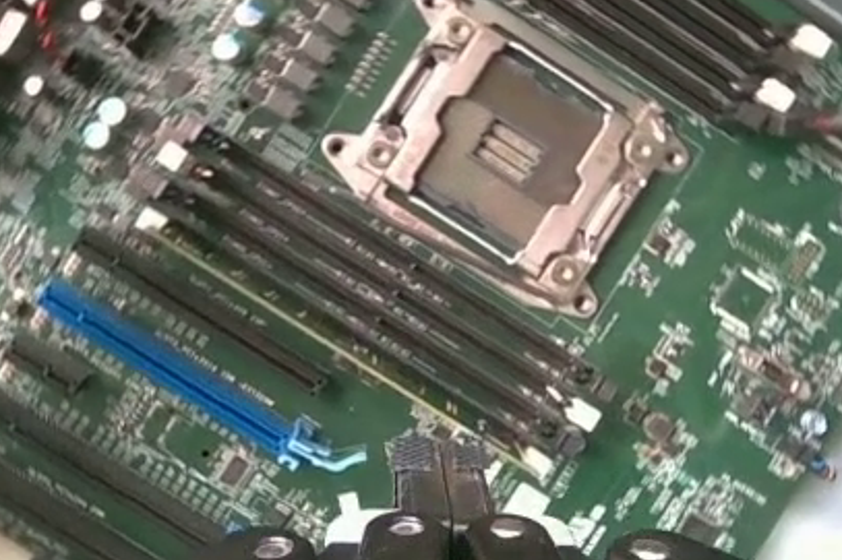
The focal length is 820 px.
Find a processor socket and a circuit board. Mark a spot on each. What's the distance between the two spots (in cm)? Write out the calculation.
Processor socket: pixel (503, 149), depth ≈ 26.7 cm
Circuit board: pixel (725, 325), depth ≈ 27.1 cm
Difference in the image plane ≈ 9.5 cm
Depth difference = 27.1 - 26.7 = 0.4 cm
Total distance = sqrt(difference in the image plane^2 + depth difference^2) = sqrt(9.5^2 + 0.4^2) = 9.5 cm
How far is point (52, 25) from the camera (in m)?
0.263
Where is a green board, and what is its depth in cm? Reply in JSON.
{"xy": [733, 261], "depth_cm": 27.1}
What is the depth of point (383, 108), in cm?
26.1
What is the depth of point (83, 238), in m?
0.256
